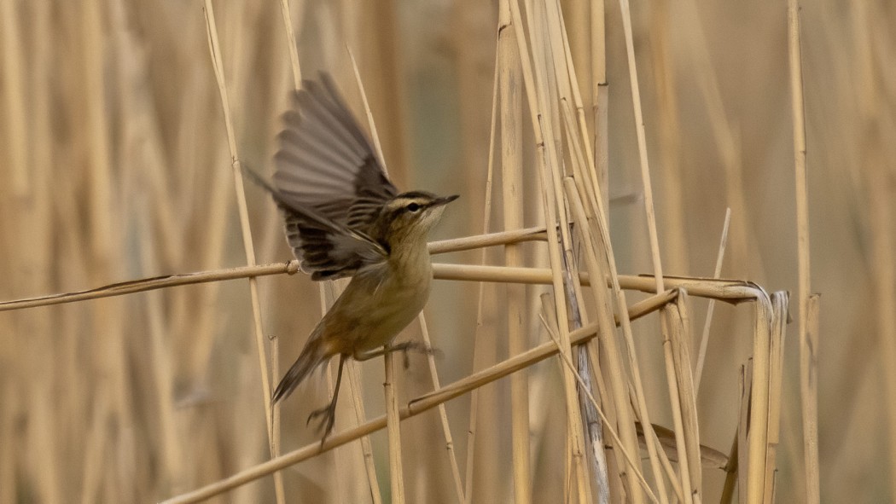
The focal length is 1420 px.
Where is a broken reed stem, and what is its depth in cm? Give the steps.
Position in the image: (710, 309)
Opposite edges: (695, 396), (730, 207)
Size in the image = √((730 − 695)² + (396 − 207)²) = 192 px
Physical size ≈ 7.7 cm
Depth = focal length × physical size ÷ size in the image = 1420 × 7.7 ÷ 192 = 56.9 cm
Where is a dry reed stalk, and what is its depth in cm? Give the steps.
Position in the image: (589, 187)
Opposite edges: (556, 1), (599, 499)
Size in the image = √((599 − 556)² + (499 − 1)²) = 500 px
Physical size ≈ 17.2 cm
Depth = focal length × physical size ÷ size in the image = 1420 × 17.2 ÷ 500 = 48.8 cm
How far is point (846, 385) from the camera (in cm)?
73.1
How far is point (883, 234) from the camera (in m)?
0.675
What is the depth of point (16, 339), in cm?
65.8
